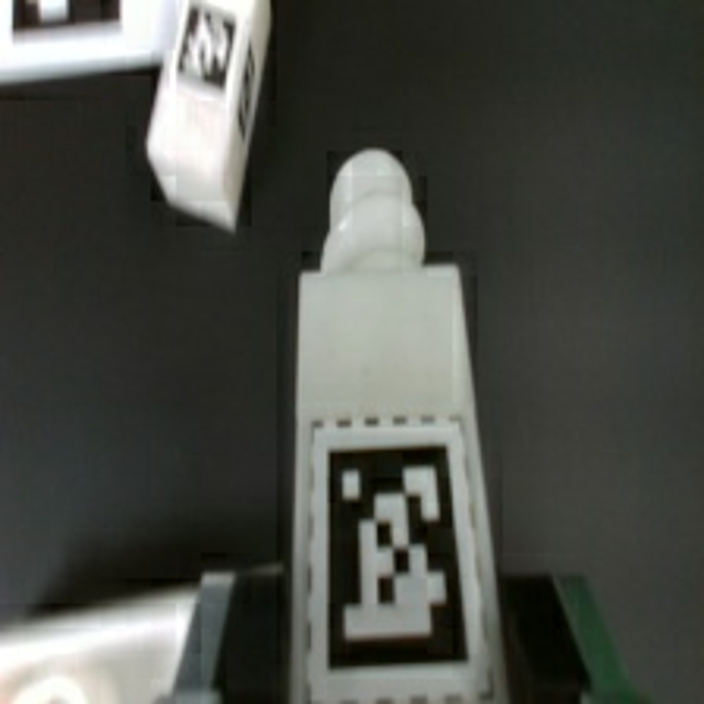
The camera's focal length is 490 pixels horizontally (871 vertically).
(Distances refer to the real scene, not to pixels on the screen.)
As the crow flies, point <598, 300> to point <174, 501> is 19.5 centimeters.
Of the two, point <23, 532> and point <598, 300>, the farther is point <598, 300>.
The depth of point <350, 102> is 23.0 centimeters.
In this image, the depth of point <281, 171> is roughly 22.4 centimeters.
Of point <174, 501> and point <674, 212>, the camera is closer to point <174, 501>.
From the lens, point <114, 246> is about 21.4 centimeters away.
